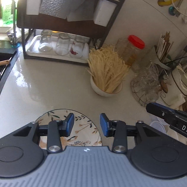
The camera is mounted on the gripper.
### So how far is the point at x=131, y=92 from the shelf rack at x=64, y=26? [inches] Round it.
About 16 in

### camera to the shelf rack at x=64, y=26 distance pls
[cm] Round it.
About 39 cm

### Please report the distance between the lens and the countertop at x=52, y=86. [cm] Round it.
About 36 cm

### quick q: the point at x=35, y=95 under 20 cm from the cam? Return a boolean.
False

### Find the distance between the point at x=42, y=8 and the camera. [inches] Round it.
About 9 in

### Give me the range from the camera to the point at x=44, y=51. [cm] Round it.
About 42 cm

